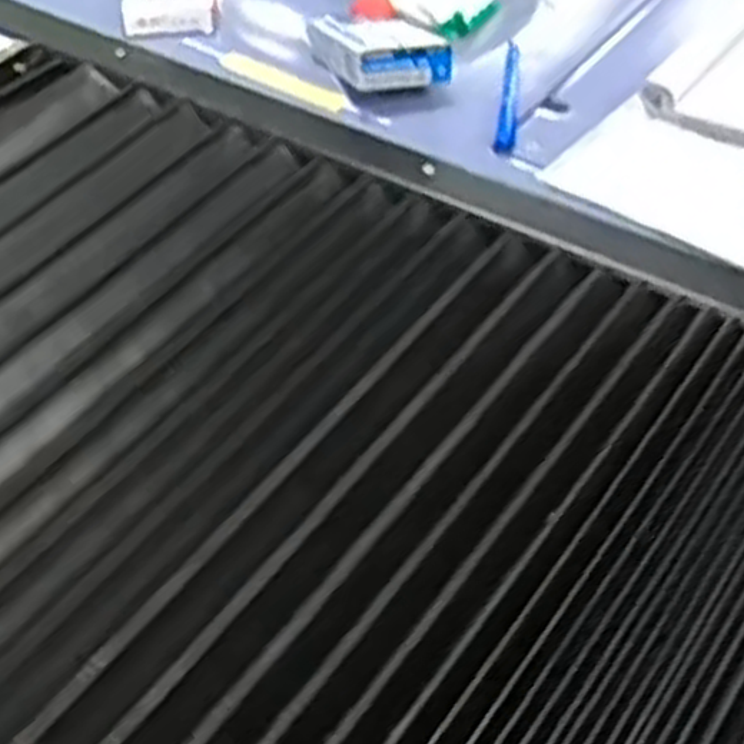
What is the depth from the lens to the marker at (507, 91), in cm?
73.9
